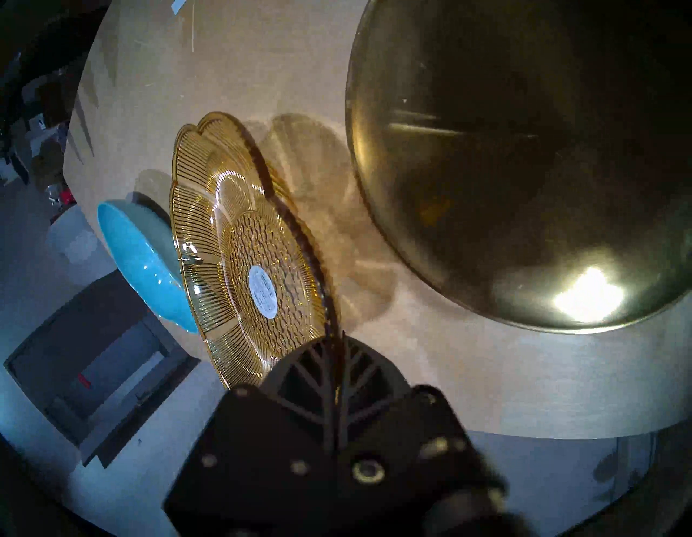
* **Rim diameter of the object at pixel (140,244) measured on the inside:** 0.205 meters
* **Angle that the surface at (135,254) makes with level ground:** 49°
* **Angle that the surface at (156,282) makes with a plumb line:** 42°
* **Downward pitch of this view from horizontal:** 44°
